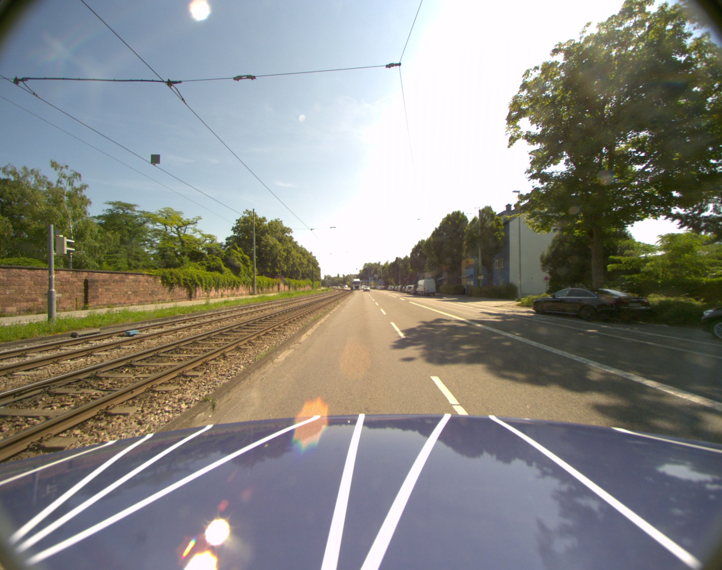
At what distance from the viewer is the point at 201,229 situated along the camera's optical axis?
3967 centimetres

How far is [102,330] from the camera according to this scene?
8.51m

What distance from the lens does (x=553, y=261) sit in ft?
65.9

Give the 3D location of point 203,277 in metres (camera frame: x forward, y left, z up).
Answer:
(22.21, 13.90, 0.91)

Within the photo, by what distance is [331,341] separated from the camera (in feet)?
24.8

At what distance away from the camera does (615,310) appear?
33.1ft

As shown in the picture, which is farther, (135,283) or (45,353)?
(135,283)

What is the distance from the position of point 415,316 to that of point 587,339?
6.49 m

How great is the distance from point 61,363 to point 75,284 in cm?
1118

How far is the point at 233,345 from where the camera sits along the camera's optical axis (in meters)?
7.44

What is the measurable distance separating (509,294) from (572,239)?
1386 cm

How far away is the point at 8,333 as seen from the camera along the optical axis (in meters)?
7.01

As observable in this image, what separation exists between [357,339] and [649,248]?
19545 millimetres

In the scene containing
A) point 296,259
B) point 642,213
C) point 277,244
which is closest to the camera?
point 642,213

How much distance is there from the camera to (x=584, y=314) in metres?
11.2

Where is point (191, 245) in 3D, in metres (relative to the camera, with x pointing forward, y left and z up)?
(38.38, 25.86, 6.45)

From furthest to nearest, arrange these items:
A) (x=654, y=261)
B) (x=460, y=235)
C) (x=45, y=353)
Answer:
(x=460, y=235) > (x=654, y=261) > (x=45, y=353)

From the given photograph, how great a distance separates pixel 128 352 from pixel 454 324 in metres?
10.3

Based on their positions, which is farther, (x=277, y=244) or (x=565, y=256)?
(x=277, y=244)

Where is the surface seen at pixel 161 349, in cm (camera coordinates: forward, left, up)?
(686, 544, -166)

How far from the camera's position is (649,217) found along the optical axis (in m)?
13.5

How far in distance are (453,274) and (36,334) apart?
47.0 m

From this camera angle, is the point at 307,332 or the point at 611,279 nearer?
the point at 307,332
